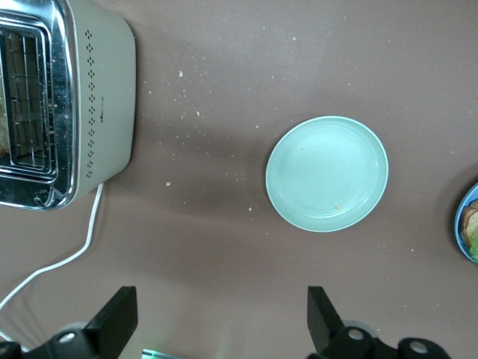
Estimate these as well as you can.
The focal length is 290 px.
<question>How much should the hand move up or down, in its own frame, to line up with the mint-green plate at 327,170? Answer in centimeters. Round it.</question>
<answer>Up: 6 centimeters</answer>
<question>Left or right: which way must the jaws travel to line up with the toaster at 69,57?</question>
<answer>Left</answer>
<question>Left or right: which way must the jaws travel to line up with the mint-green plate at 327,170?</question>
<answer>Right</answer>
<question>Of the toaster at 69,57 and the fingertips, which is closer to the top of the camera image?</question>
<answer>The toaster at 69,57</answer>
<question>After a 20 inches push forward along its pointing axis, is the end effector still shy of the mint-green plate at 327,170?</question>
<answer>No</answer>
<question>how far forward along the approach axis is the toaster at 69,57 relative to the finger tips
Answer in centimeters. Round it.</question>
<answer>13 centimeters</answer>
